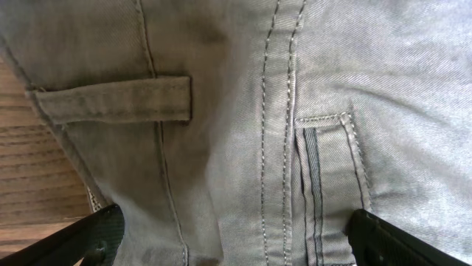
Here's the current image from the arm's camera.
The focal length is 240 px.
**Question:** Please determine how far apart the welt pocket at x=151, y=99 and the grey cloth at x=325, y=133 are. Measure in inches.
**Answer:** Roughly 2.4 inches.

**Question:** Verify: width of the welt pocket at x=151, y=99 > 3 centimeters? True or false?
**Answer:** False.

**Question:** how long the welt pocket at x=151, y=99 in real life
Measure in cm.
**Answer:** Roughly 5.3 centimeters.

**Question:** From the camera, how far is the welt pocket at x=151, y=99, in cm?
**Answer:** Roughly 8.1 centimeters.

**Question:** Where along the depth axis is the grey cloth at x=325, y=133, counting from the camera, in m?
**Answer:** Roughly 0.084 meters.

